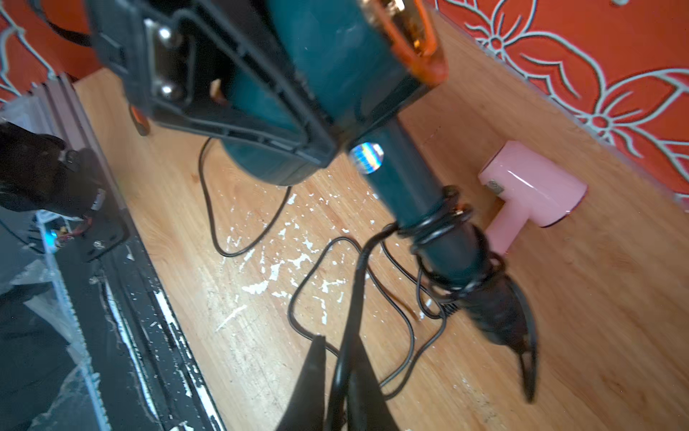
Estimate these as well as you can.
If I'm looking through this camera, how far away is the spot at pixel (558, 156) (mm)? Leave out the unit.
411

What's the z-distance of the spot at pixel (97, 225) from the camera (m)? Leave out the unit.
0.394

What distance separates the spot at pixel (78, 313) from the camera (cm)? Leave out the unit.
35.7

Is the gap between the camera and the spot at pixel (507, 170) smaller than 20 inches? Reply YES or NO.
YES

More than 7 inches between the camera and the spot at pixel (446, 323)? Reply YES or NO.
YES

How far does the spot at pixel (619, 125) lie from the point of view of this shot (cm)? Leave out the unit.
41.2

